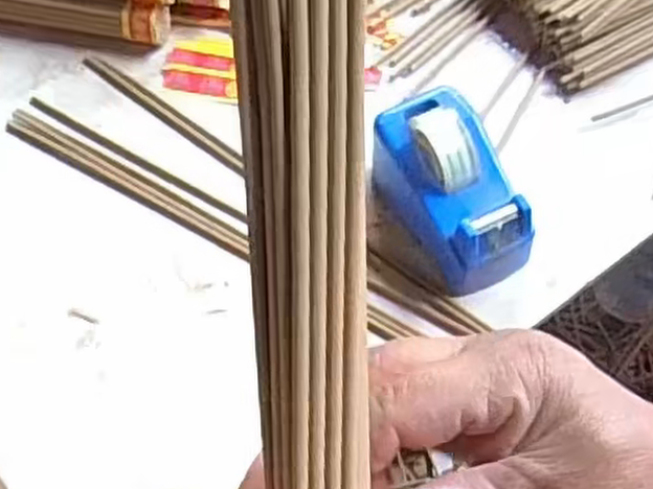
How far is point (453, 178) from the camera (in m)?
0.41
